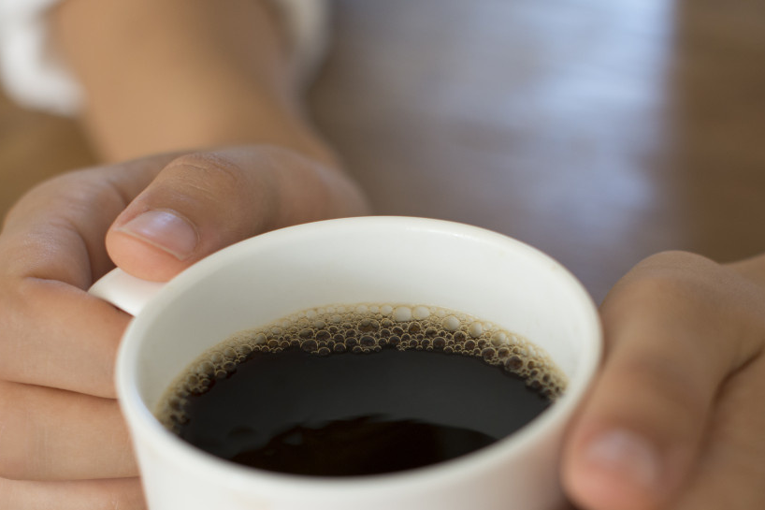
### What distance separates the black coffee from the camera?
0.301 m.

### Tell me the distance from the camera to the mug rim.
0.241 m.

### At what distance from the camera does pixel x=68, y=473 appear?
0.326 m.

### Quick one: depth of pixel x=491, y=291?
0.303 m.

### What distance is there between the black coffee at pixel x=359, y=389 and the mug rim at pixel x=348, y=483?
0.062 m.

